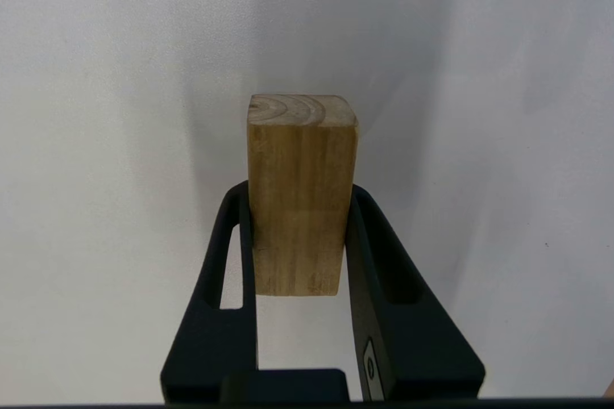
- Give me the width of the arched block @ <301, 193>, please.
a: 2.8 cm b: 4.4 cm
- a
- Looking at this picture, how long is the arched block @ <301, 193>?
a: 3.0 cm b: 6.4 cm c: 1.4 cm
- b
